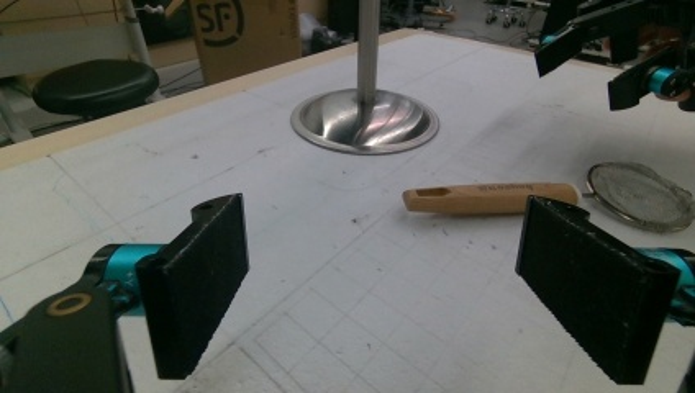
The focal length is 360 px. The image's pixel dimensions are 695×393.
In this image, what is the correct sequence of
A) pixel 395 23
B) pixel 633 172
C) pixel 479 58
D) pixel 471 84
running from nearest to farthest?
pixel 633 172 < pixel 471 84 < pixel 479 58 < pixel 395 23

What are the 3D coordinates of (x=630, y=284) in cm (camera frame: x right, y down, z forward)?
(5.2, 1.6, 6.5)

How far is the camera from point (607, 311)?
71 millimetres

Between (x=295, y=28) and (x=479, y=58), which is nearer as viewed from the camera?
(x=479, y=58)

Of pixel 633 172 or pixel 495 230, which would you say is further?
pixel 633 172

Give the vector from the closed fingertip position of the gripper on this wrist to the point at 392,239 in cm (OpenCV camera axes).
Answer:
(1.9, 2.0, 11.6)

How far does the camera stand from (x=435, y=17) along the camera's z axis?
3.49m

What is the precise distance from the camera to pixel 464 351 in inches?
6.71

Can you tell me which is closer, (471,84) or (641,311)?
(641,311)

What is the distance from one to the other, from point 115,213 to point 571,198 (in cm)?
31.6

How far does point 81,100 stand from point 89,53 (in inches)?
35.51

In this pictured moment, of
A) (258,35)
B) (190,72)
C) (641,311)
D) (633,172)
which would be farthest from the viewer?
(190,72)

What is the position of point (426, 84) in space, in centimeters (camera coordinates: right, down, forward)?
(10.0, -14.3, 45.1)

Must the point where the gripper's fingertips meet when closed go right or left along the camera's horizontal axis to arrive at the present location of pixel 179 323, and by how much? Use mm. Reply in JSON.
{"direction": "left", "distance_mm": 41}

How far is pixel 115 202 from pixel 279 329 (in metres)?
0.17

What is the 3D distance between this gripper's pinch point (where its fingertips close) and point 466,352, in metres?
0.10

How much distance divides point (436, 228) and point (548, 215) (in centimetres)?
15.1

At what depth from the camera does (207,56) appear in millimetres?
1761

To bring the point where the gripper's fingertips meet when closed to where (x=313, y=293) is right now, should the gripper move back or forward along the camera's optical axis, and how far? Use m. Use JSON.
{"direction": "forward", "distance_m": 0.081}

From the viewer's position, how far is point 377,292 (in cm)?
19.7

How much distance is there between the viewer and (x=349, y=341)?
0.569 ft

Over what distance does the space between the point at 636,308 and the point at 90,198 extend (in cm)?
30.8

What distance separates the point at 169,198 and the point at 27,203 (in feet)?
0.32

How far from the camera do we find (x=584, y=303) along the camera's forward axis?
7.7cm

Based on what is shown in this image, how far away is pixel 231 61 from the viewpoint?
5.980 ft

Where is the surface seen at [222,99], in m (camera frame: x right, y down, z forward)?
(-0.142, -0.110, 0.402)

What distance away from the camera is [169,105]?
387mm
